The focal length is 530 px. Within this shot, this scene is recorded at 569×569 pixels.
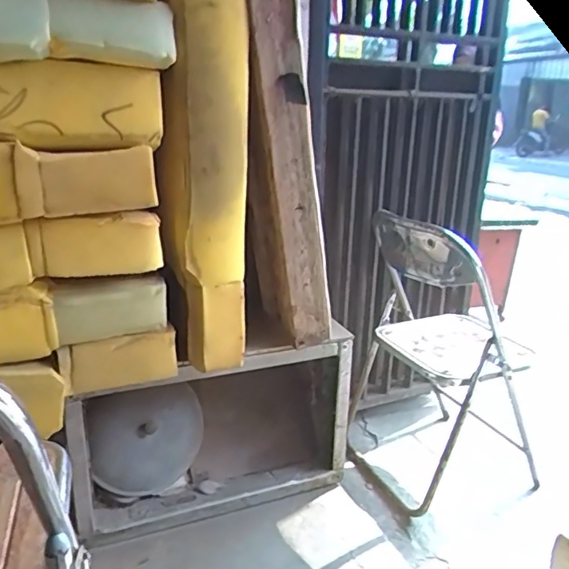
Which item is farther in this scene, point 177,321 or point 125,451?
point 125,451

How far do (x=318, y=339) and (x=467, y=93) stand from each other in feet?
4.444

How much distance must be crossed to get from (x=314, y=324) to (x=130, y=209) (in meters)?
0.474

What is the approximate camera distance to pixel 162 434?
46.58 inches

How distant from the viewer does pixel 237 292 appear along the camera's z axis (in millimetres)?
1014

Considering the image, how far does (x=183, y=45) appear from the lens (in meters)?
0.829

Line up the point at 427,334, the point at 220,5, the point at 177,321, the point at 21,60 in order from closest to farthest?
1. the point at 21,60
2. the point at 220,5
3. the point at 177,321
4. the point at 427,334

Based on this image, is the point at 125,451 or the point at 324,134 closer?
the point at 125,451

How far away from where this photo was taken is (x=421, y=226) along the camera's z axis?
1.358 meters

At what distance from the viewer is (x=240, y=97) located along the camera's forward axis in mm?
870

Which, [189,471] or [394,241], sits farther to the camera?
[394,241]

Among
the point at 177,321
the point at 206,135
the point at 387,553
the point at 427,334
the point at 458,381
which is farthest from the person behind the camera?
the point at 427,334

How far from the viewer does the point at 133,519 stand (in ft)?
3.831

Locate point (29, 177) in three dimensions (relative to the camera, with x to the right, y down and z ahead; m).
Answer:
(-0.384, -0.160, 0.793)

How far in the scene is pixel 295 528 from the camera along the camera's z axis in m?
1.201

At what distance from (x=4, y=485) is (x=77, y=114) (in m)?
0.535

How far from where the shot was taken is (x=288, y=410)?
135.6 centimetres

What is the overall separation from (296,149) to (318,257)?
22.7 centimetres

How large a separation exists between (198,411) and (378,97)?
45.42 inches

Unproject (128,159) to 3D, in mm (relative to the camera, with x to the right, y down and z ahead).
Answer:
(-251, -201, 849)

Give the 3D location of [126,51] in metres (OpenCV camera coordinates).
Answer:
(-0.236, -0.349, 0.790)

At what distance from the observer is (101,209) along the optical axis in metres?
0.851

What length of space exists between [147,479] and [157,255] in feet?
1.864
